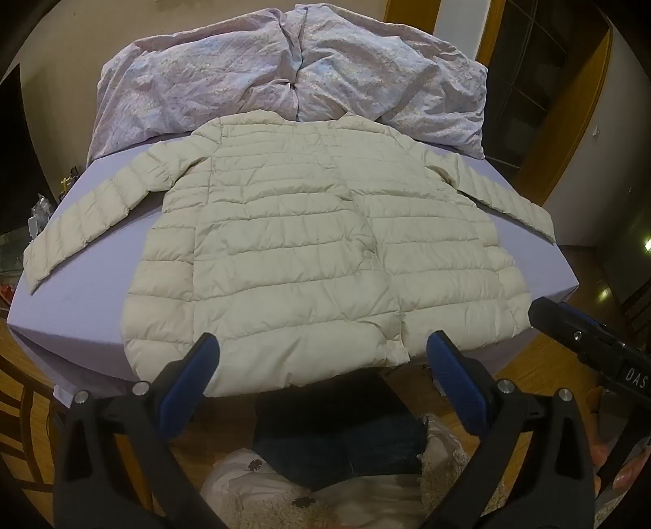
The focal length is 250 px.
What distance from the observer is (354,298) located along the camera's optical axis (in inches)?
9.00

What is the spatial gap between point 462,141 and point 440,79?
194 millimetres

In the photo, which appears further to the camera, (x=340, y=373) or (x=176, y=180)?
(x=176, y=180)

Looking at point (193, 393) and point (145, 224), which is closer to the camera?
point (193, 393)

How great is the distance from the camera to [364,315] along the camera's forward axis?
0.221m

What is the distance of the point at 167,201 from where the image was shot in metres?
0.296

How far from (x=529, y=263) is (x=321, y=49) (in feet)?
2.151

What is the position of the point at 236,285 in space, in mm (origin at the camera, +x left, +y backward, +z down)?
(85, -230, 19)

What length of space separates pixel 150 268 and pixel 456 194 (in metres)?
0.478

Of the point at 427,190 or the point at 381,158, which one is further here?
the point at 381,158

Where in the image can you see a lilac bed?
(81,293)

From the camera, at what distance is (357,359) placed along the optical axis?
19.5cm

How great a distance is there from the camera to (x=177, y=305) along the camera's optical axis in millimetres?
209

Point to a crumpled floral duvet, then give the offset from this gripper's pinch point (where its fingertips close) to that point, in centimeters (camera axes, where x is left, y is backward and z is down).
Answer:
(293, 77), offset (7.6, -36.2, -50.4)

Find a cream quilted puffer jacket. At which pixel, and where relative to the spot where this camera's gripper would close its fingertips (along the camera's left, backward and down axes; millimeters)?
(293, 243), offset (32, -132, -57)

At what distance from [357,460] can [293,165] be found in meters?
0.463

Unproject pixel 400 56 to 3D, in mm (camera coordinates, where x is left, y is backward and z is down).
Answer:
(-193, -442, -525)

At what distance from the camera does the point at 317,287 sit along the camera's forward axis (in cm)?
23.3

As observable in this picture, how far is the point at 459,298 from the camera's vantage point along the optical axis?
0.811 feet

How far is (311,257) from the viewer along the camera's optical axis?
25.3 cm
